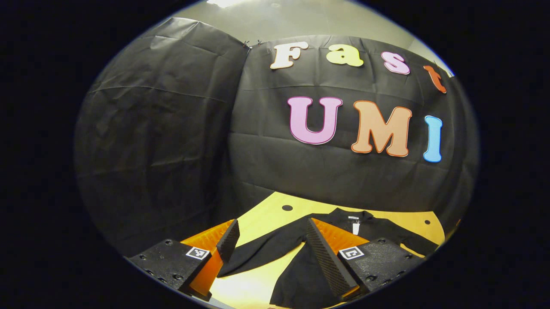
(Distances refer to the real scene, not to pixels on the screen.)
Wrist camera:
### how far is it pixel 208,110 to pixel 378,173
~1064 mm

### camera to pixel 208,110 longer than camera to pixel 378,173?
yes

### Which is closest to the camera between pixel 328,87 and pixel 212,152?
pixel 328,87

### how far is pixel 328,87 from pixel 327,84 in real life
~26 mm

